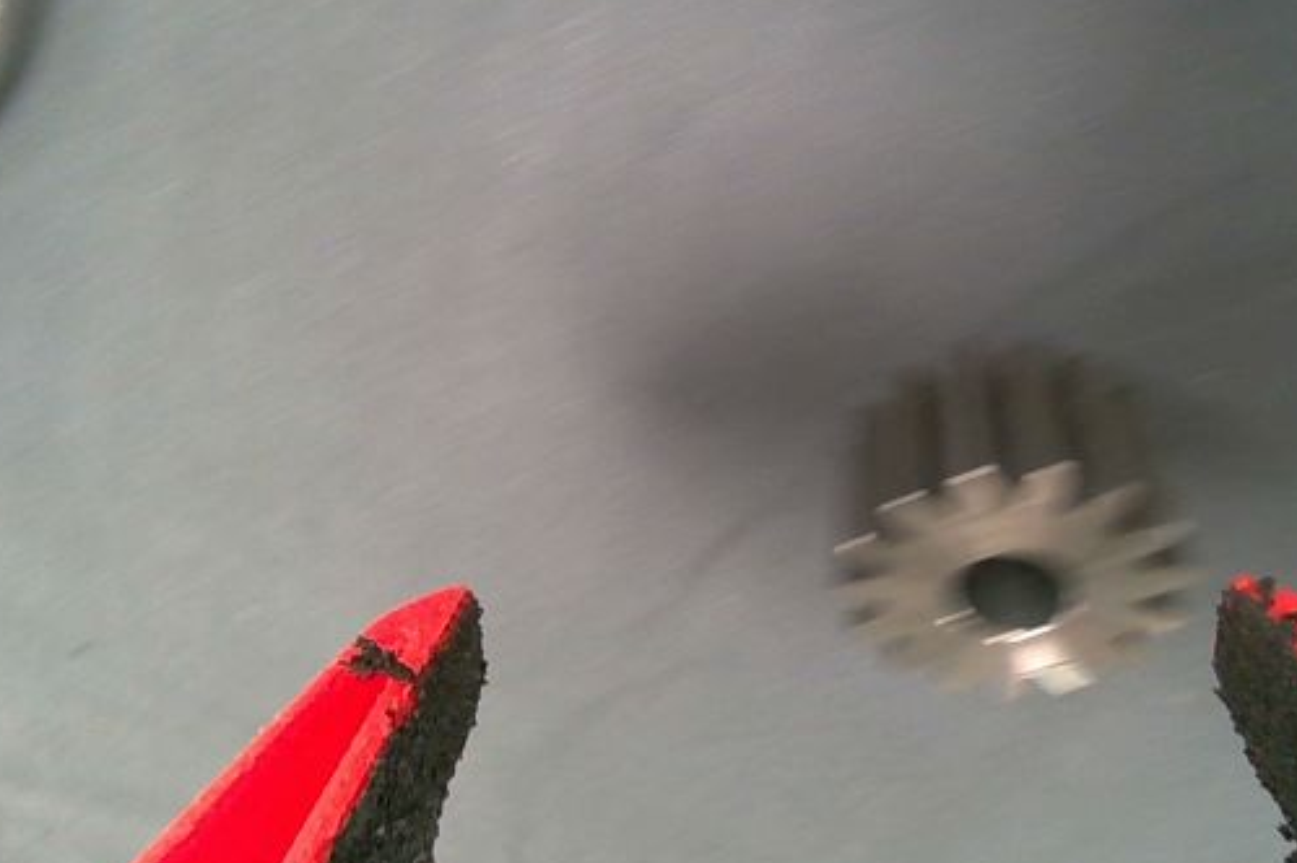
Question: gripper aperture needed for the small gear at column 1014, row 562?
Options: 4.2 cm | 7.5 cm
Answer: 4.2 cm

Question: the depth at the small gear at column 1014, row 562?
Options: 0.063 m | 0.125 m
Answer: 0.125 m

